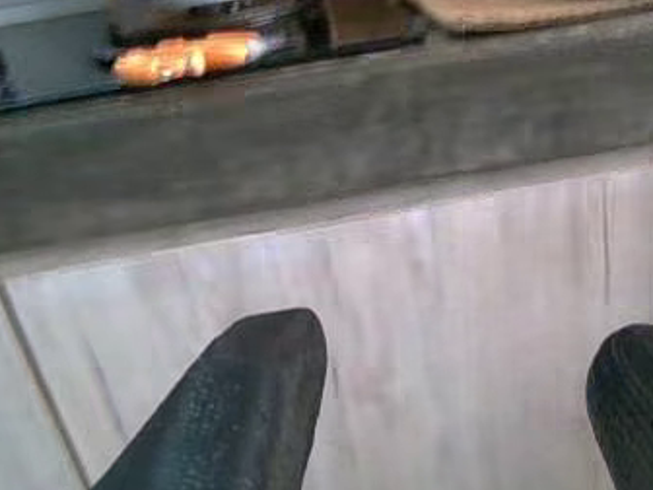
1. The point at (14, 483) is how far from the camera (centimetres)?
60.1 cm
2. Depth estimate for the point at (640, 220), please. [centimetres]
51.7 cm
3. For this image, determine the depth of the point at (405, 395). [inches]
22.5 in
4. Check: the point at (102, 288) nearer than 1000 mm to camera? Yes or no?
yes
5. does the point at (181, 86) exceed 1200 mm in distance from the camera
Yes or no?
no
